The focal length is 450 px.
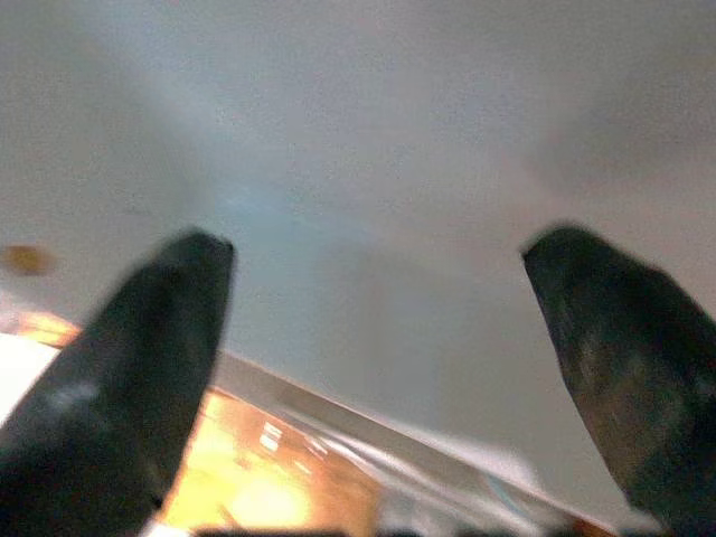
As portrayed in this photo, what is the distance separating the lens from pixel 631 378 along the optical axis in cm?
6.8

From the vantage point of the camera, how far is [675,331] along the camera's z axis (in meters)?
0.063

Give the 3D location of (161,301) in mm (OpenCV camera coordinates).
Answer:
(-29, 6, 66)

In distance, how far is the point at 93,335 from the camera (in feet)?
0.208

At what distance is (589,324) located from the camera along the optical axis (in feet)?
0.249

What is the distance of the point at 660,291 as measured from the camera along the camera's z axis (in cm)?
6.9

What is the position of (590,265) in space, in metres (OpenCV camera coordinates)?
(0.041, 0.001, 0.080)

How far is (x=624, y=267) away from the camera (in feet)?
0.247

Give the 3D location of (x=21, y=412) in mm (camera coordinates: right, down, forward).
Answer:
(-44, 20, 59)

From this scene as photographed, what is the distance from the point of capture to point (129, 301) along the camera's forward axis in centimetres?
6.6

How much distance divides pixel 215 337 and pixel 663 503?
0.249 ft

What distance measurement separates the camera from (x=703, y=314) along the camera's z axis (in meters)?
0.066

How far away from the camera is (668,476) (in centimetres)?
6.3
